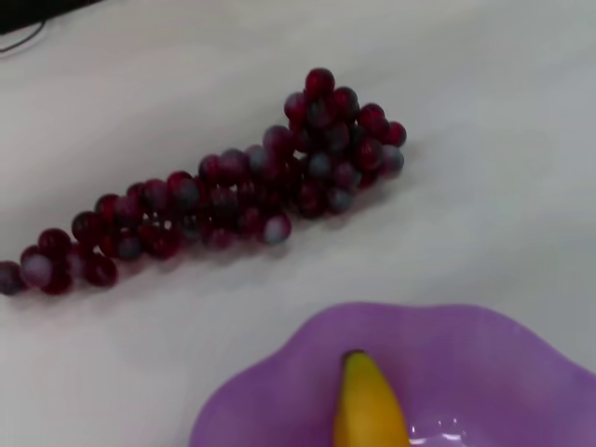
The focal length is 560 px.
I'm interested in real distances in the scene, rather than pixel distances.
Euclidean distance the spot at pixel x=432, y=259 to the spot at pixel x=396, y=197: 5.0 cm.
the spot at pixel x=535, y=263 depth: 33.6 cm.
range the spot at pixel x=566, y=255 to the spot at pixel x=546, y=139: 9.6 cm.
